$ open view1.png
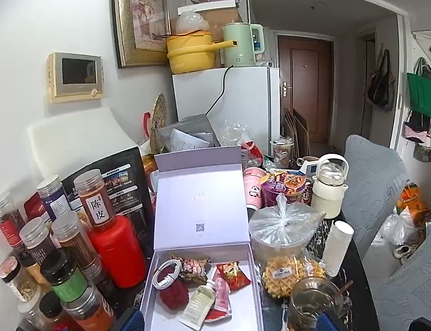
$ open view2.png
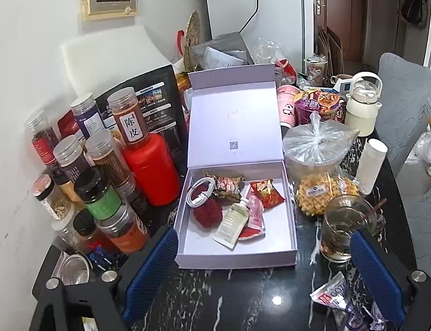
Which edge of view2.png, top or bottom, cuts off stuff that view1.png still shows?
top

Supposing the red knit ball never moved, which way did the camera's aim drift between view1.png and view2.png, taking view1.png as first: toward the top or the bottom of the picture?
the bottom

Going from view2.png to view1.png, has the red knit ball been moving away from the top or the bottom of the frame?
the top

